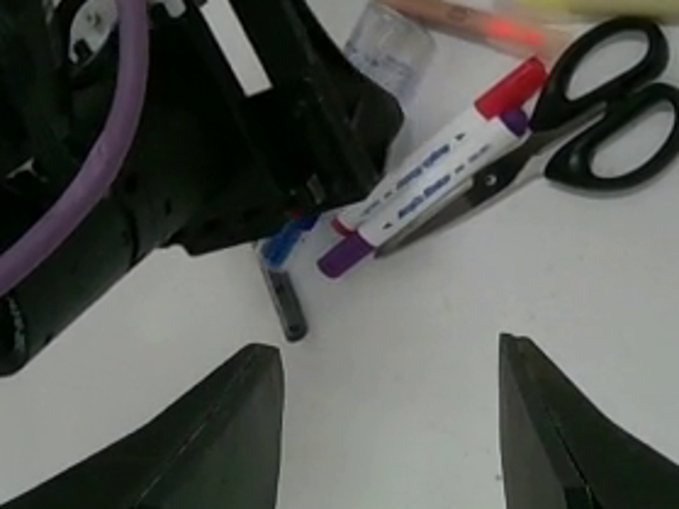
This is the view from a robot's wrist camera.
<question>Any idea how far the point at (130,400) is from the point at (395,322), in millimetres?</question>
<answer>Close to 207mm.</answer>
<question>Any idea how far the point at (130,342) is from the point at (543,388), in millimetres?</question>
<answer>Close to 471mm.</answer>
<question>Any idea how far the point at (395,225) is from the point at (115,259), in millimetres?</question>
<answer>Close to 149mm.</answer>
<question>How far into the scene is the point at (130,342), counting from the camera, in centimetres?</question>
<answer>Approximately 56.5cm.</answer>
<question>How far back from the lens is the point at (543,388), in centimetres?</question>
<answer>Around 11.8cm.</answer>
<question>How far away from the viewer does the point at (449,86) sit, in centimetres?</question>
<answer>41.3cm or so.</answer>
